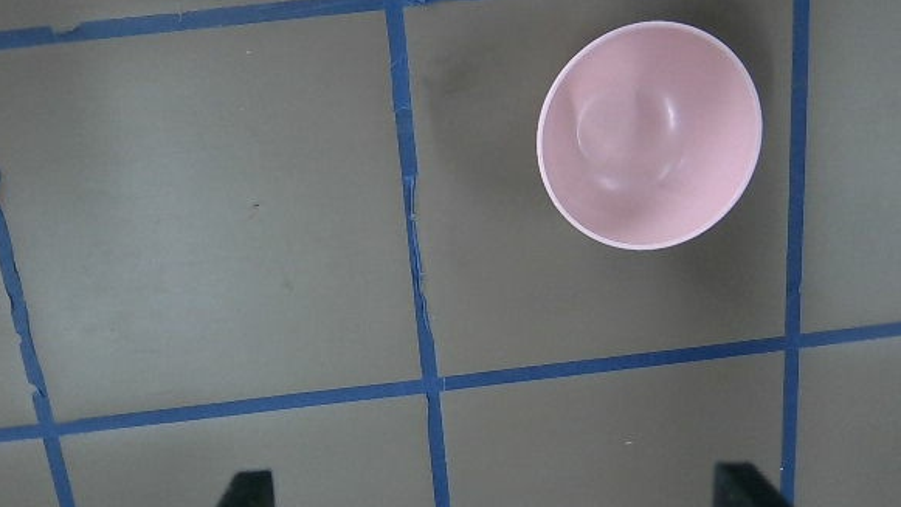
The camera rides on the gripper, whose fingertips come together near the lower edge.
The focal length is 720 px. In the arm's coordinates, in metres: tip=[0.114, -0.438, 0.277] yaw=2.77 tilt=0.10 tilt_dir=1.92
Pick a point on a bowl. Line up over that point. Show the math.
Bowl: pixel (652, 135)
Where the gripper would land: (429, 238)
Offset right in the picture: about 0.133 m
Offset up in the picture: about 0.058 m
Picture right, in the arm's axes = (cos(yaw), sin(yaw)) = (cos(2.77), sin(2.77)) = (-0.932, 0.363)
Picture up, in the arm's axes = (-sin(yaw), cos(yaw)) = (-0.363, -0.932)
Move = offset right * picture right + offset up * picture up = 0.133 * (-0.932, 0.363) + 0.058 * (-0.363, -0.932) = (-0.145, -0.006) m
Goal = tip + move = (0.114, -0.438) + (-0.145, -0.006) = (-0.031, -0.444) m
Length of the move = sqrt((-0.145)^2 + (-0.006)^2) = 0.145 m
Lined up to begin with (within 0.02 m)? 0.145 >= 0.02, so no
